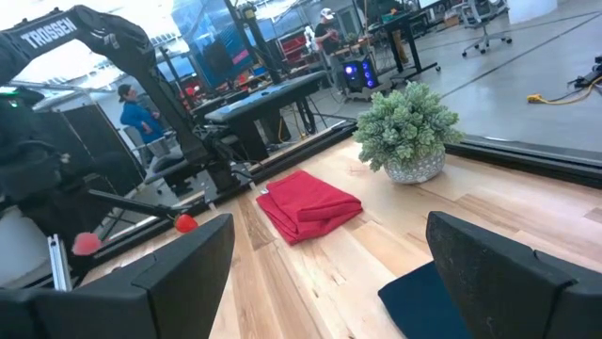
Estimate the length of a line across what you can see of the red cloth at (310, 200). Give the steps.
Actual span ≈ 12.4 cm
Edges: (273, 224), (332, 186)
Span in the image = sqrt((332 - 273)^2 + (224 - 186)^2) = 70 px
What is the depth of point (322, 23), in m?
4.086
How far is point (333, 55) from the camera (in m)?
4.233
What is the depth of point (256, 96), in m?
1.293
